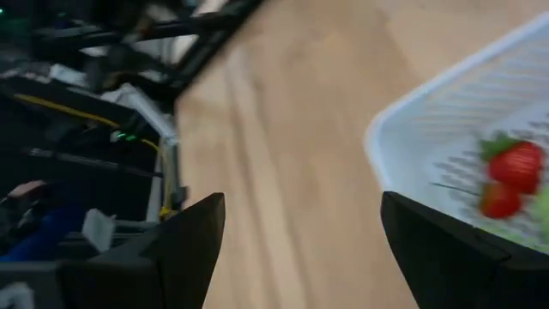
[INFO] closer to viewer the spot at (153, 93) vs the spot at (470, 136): the spot at (470, 136)
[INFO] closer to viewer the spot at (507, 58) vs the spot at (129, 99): the spot at (507, 58)
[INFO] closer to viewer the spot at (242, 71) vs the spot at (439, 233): the spot at (439, 233)
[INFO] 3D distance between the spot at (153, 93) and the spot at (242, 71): 22.6 cm
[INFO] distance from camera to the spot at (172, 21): 46.8 cm
